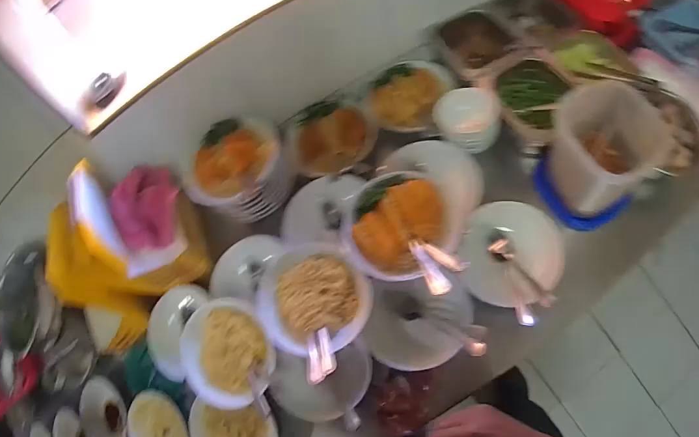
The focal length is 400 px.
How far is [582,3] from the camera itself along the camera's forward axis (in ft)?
2.048

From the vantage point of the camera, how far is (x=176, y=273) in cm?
65.7

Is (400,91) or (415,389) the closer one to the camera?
(415,389)

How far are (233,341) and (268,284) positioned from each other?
0.109 m

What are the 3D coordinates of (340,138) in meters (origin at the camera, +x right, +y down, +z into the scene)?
(-0.020, -0.155, 0.767)

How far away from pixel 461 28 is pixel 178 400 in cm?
94.4

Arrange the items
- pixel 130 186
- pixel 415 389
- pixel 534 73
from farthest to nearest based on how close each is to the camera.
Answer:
1. pixel 534 73
2. pixel 130 186
3. pixel 415 389

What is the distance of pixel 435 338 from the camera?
58.6cm

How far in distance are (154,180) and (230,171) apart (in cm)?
17.2

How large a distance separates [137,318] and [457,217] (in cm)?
60.4

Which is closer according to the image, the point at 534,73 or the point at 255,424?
the point at 255,424

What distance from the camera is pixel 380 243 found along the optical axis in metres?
0.585

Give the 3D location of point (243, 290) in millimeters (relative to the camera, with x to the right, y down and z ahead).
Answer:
(-195, 130, 705)

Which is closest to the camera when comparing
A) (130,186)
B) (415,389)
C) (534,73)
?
(415,389)

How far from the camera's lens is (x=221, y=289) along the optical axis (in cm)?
69.3

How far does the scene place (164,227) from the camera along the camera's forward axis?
2.155 feet

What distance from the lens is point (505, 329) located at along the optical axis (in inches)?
22.76

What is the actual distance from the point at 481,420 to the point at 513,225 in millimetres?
352

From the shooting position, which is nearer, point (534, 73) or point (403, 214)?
point (403, 214)

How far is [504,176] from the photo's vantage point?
74.9 cm

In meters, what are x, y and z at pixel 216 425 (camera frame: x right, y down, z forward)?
(-0.244, 0.353, 0.600)

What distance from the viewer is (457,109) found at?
633 mm

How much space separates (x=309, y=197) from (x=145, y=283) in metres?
0.336
